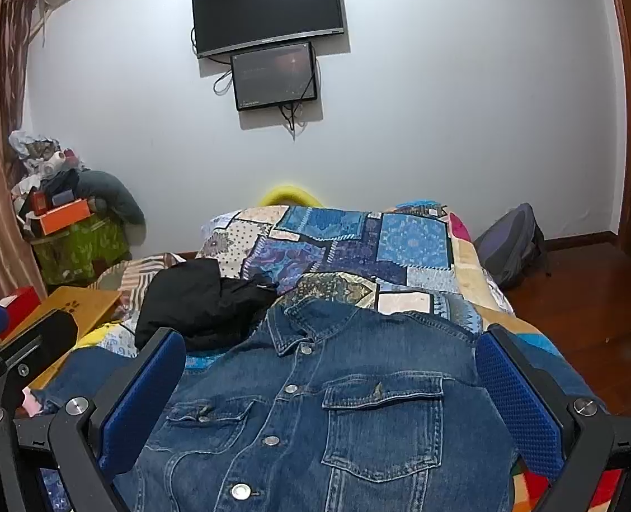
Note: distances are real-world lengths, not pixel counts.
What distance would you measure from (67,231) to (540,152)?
2.524m

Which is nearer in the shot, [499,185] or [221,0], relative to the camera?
[221,0]

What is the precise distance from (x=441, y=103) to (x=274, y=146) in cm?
86.5

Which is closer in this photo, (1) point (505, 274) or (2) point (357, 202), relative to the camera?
(1) point (505, 274)

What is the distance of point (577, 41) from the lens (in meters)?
1.265

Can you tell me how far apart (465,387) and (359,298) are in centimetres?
28.4

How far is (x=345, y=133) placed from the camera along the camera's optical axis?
5.281ft

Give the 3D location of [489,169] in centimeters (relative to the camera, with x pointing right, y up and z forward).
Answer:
(92.7, 45.6, 163.5)

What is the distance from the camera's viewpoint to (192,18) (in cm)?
137.1

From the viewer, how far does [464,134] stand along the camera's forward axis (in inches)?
61.83

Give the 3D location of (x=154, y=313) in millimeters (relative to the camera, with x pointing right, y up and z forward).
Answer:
(-331, -121, 651)

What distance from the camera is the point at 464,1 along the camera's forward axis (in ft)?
4.168

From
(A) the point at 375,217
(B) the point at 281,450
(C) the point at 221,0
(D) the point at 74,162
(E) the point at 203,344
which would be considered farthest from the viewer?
(D) the point at 74,162

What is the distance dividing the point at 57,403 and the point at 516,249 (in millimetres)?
1776

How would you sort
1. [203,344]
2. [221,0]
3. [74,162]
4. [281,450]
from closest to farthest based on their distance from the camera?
[281,450], [203,344], [221,0], [74,162]

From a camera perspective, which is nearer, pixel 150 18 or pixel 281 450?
pixel 281 450

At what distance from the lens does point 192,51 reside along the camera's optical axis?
1.450 m

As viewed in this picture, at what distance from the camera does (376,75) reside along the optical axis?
58.24 inches

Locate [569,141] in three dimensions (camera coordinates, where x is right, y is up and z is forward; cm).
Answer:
(147.4, 64.8, 152.4)

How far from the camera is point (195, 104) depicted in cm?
156.7

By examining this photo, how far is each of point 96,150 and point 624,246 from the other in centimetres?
334.9

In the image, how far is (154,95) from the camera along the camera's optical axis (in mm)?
1543

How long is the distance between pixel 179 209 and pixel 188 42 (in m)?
0.907
